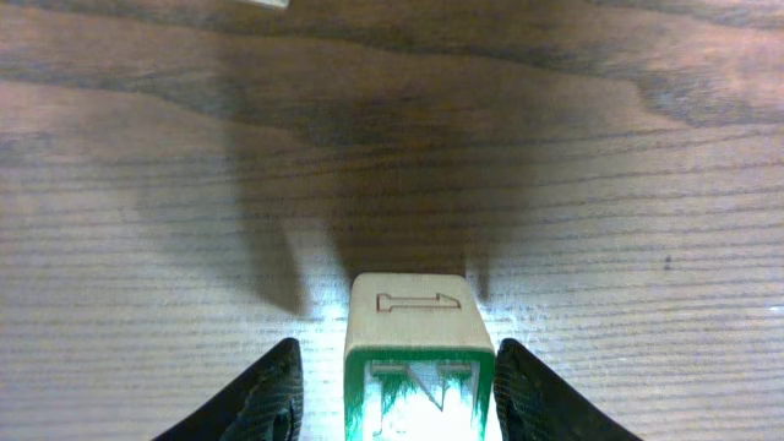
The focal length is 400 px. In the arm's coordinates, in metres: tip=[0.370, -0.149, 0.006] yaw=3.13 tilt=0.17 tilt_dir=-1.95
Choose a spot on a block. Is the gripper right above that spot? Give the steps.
Block: at (420, 353)
Where the gripper would land: (390, 362)
Error right in the picture ~ 0.005 m
Error up in the picture ~ 0.013 m
Picture right, in the arm's axes = (cos(yaw), sin(yaw)) = (cos(3.13), sin(3.13)) = (-1.000, 0.012)
Picture up, in the arm's axes = (-sin(yaw), cos(yaw)) = (-0.012, -1.000)
Move = error right * picture right + error up * picture up = 0.005 * (-1.000, 0.012) + 0.013 * (-0.012, -1.000) = (-0.005, -0.013) m
Target = tip + move = (0.370, -0.149) + (-0.005, -0.013) = (0.365, -0.162) m
Length of the move = sqrt((-0.005)**2 + (-0.013)**2) = 0.014 m
Lined up (within 0.02 m)? 0.014 < 0.02, so yes
